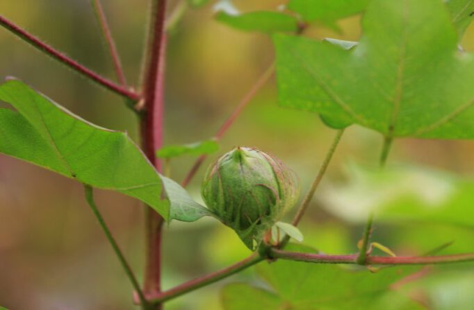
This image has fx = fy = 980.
A gripper closing on the young fruit needs an opening of about 2.8 cm.
For the horizontal branch located at 202,281, the width is 0.3 cm.
Side to side, the width of the reddish stem located at 231,119 is about 0.3 cm.
From the camera's viewpoint, the closer of the vertical plant stem located at 317,178 and the reddish stem located at 231,119 is the vertical plant stem.
Along the camera's viewing axis, the horizontal branch located at 202,281 is 33.6 cm out.
In camera coordinates, the young fruit has a depth of 31.1 cm.
